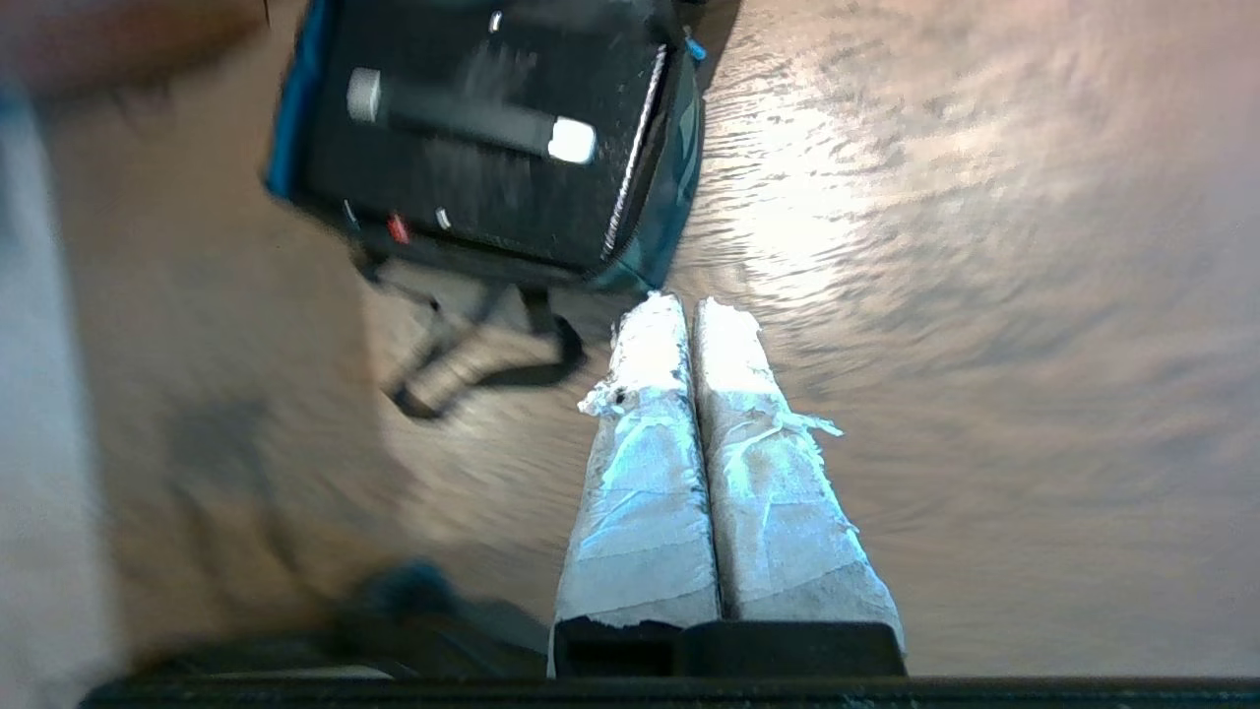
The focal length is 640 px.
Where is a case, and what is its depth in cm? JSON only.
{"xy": [513, 198], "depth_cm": 45.9}
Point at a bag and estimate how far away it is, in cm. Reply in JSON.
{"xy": [678, 166], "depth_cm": 47.4}
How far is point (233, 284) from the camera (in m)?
0.666
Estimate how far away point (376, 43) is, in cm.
48.0
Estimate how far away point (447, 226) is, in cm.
47.0
